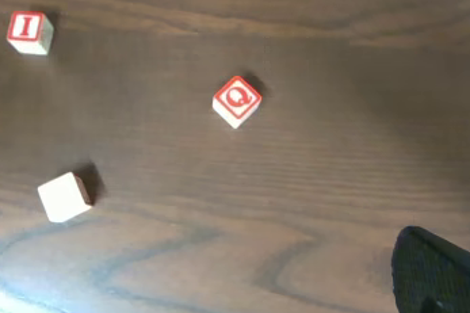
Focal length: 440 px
How far is the block near column 237, row 98 from the end effector fingertips? Measure in cm. Round it. Return JSON.
Answer:
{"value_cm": 29}
